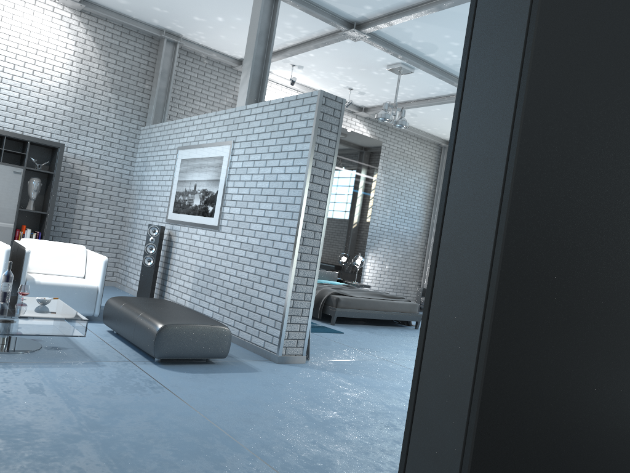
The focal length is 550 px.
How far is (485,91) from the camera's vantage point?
0.48 m

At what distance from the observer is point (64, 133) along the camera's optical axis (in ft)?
25.6

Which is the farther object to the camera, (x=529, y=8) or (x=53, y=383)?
(x=53, y=383)

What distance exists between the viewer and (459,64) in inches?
309

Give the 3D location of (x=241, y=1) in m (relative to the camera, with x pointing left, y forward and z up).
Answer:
(0.93, 6.89, 2.97)

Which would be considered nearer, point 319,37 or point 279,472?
point 279,472

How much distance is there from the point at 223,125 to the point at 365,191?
538 cm

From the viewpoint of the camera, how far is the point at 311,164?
4.94m

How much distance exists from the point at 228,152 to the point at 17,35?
373 centimetres

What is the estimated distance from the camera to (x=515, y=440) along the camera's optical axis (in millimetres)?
485

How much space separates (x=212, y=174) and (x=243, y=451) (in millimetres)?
4094

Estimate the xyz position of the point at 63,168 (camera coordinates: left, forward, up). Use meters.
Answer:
(3.61, 7.85, 0.98)

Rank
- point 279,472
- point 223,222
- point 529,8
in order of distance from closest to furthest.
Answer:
point 529,8
point 279,472
point 223,222

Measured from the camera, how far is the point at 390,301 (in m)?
8.74

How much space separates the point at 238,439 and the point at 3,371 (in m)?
1.65

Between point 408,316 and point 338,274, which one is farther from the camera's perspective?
point 338,274

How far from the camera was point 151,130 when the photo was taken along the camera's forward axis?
8137 mm

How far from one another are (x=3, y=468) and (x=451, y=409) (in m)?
2.36

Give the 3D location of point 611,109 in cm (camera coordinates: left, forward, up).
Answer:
(-30, 54, 13)

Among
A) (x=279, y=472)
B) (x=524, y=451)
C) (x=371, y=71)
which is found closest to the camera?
(x=524, y=451)

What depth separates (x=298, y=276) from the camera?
4964 mm

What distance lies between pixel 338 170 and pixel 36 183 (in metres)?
5.53

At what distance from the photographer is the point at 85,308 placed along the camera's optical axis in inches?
211
